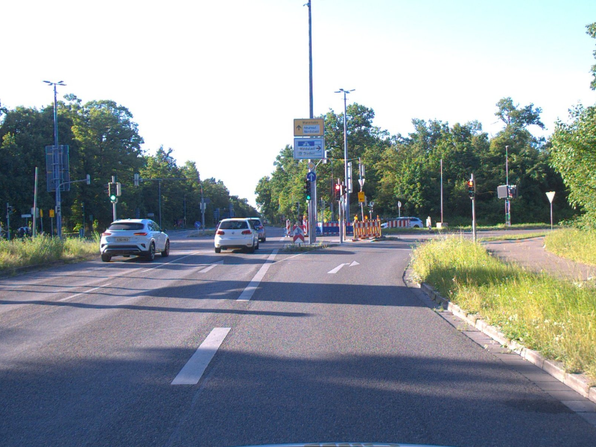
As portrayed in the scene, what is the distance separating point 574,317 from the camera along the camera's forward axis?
23.8 ft

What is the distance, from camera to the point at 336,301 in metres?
11.5

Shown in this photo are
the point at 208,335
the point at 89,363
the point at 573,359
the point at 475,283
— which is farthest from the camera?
the point at 475,283

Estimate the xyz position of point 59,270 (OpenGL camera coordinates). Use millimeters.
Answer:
(-7354, -1376, -18846)

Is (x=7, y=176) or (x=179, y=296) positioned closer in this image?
(x=179, y=296)

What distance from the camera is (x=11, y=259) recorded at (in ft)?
59.8

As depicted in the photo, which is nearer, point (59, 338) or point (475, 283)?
point (59, 338)

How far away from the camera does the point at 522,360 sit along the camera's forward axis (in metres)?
6.56

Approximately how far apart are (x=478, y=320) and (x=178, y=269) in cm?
1209

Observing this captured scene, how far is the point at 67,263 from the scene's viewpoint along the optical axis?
21032 millimetres

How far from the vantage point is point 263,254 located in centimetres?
2535

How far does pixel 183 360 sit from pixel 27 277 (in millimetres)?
11758

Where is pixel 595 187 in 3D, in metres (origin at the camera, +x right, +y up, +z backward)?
(9.34, 1.08, -18.52)

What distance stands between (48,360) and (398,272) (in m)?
11.9

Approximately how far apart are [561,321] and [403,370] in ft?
5.58

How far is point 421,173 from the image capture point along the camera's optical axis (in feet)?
260

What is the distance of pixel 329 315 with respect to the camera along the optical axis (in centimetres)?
967

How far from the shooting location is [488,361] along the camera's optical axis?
21.2ft

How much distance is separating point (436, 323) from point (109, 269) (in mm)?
12774

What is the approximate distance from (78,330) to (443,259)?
30.1ft

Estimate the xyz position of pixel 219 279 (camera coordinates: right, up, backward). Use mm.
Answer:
(-2020, -1383, -15687)

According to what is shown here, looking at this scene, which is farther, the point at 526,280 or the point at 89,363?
the point at 526,280

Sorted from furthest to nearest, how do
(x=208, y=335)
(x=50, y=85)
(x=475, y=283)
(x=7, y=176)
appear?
(x=7, y=176), (x=50, y=85), (x=475, y=283), (x=208, y=335)
